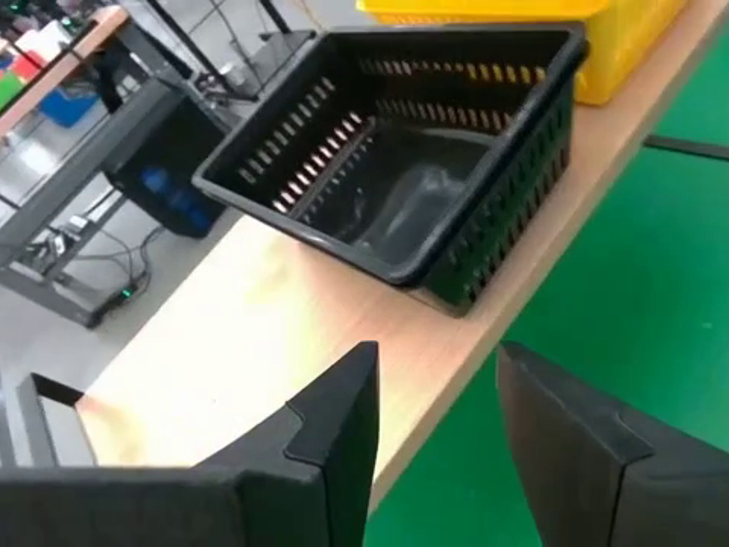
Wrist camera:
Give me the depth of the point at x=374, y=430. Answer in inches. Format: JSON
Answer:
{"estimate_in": 3.6}
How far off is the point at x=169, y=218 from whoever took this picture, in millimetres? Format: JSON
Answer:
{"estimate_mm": 2394}
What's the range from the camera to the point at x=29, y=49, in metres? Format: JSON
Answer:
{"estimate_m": 2.269}
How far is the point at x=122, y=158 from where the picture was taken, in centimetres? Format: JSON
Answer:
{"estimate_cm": 219.5}
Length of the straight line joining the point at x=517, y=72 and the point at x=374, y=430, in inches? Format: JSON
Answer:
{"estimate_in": 6.9}
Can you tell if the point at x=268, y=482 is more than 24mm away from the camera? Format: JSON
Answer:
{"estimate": true}
